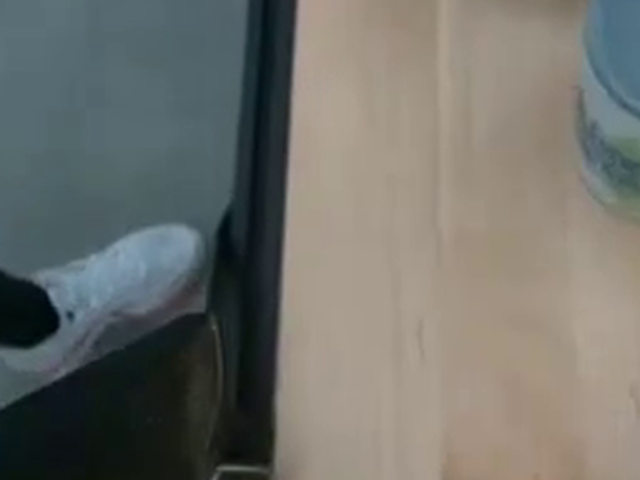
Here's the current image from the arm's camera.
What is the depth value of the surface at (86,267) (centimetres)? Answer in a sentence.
From the lens, the surface at (86,267) is about 117.8 centimetres away.

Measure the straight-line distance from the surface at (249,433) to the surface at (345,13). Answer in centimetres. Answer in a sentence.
Measured in 3D, the distance from the surface at (249,433) to the surface at (345,13) is 16.4 centimetres.

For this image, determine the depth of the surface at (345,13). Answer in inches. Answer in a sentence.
Looking through the camera, the surface at (345,13) is about 12.8 inches away.

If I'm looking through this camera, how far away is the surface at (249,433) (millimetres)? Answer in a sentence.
The distance from the camera to the surface at (249,433) is 277 millimetres.

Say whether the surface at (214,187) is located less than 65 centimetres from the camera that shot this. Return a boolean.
false

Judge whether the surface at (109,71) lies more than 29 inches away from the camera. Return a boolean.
true

